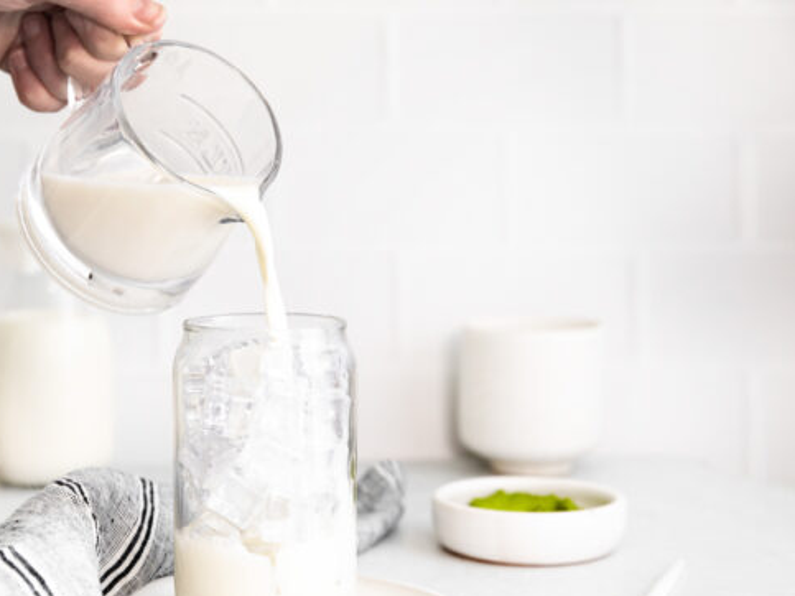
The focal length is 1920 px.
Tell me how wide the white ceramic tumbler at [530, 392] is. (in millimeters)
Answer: 92 millimeters.
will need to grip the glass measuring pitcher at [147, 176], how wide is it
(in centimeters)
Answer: 8.2 centimeters.
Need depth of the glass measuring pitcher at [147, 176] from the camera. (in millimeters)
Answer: 782 millimeters.
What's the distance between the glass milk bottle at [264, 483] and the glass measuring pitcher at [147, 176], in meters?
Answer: 0.135 meters.
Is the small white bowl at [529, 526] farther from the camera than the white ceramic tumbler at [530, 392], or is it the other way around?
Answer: The white ceramic tumbler.
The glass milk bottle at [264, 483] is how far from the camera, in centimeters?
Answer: 75.3 centimeters.
